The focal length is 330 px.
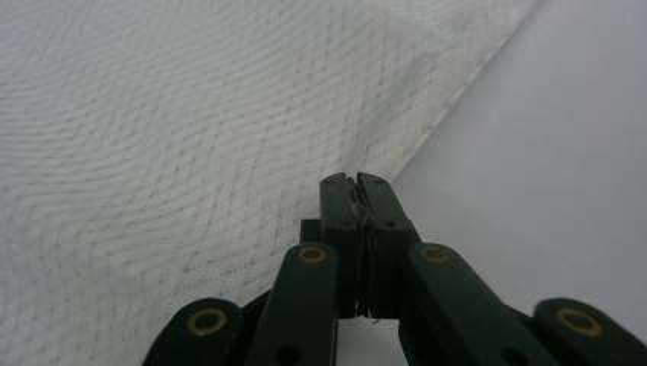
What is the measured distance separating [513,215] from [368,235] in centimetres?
7.8

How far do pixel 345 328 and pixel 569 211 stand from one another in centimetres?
9.7

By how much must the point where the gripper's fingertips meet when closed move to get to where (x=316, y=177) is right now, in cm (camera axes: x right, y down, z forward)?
(-1.1, -0.8, 0.6)

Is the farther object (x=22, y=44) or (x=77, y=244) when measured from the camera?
(x=22, y=44)

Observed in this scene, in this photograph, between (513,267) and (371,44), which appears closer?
(513,267)

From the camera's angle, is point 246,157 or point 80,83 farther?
point 80,83

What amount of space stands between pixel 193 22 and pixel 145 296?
132 millimetres

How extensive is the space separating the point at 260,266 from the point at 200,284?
0.018 metres

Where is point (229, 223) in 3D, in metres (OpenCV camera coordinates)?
(-0.031, 0.014, 0.111)

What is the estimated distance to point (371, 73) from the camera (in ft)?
0.485

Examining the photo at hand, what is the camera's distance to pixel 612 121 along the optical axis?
0.140 m

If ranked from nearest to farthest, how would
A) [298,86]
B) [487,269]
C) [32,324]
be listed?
[32,324] < [487,269] < [298,86]

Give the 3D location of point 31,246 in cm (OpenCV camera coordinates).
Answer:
(-9.7, 2.1, 10.9)

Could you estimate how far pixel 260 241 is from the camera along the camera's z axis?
0.352 ft

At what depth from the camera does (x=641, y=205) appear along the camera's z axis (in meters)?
0.128

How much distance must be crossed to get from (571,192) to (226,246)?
132 millimetres

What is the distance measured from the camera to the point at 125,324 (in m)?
0.095

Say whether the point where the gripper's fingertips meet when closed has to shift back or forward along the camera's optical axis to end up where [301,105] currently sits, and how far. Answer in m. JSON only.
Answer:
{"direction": "forward", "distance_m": 0.031}

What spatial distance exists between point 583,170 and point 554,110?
0.028 meters

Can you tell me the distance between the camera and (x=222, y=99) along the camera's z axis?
0.493 ft

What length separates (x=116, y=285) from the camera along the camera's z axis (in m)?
0.099

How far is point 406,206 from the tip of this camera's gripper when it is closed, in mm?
28

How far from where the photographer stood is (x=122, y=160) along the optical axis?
0.433 feet

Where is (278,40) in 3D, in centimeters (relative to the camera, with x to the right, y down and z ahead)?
(-2.1, -6.7, 15.7)

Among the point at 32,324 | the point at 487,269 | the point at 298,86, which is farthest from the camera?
the point at 298,86

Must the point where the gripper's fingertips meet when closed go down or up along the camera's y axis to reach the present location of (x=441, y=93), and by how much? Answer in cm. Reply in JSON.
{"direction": "up", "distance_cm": 4.2}

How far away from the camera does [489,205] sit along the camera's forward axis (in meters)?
0.128
